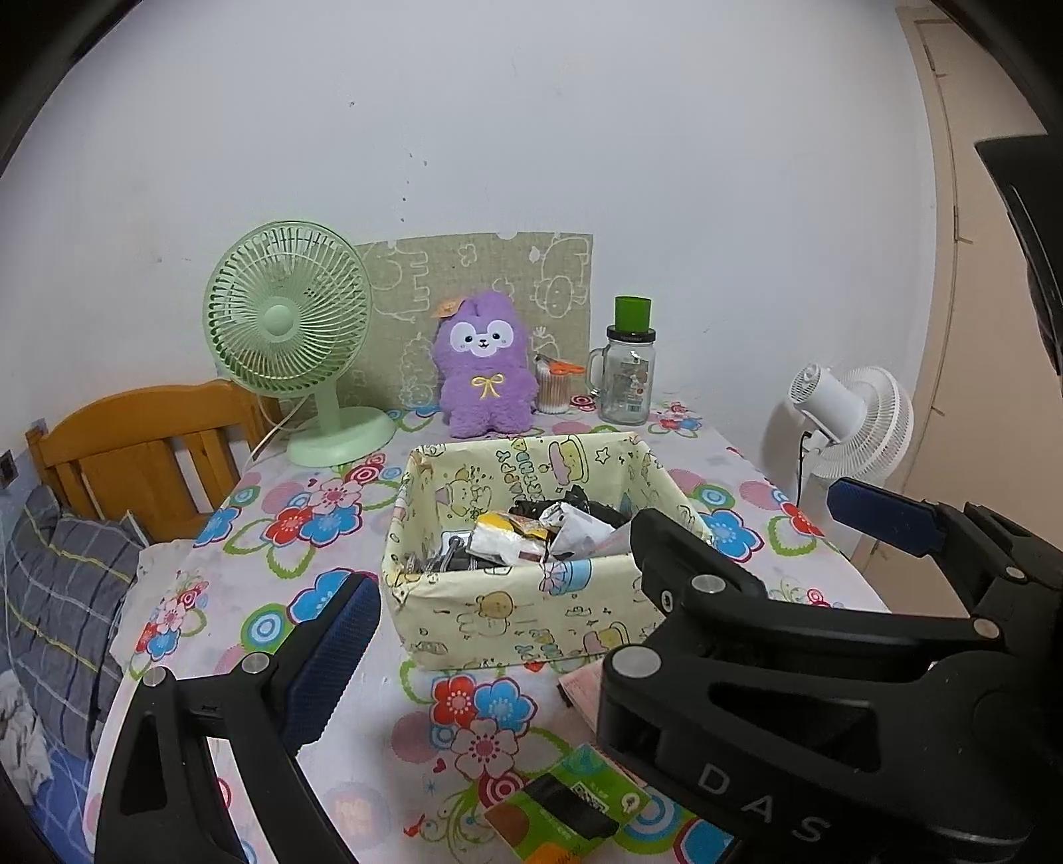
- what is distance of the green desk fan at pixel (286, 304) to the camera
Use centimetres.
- ~35.6 centimetres
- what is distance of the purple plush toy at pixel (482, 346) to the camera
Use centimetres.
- ~55.1 centimetres
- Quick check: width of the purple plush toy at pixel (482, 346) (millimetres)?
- ~124 millimetres
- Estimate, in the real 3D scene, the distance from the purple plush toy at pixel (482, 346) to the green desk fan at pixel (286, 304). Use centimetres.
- ~27.5 centimetres
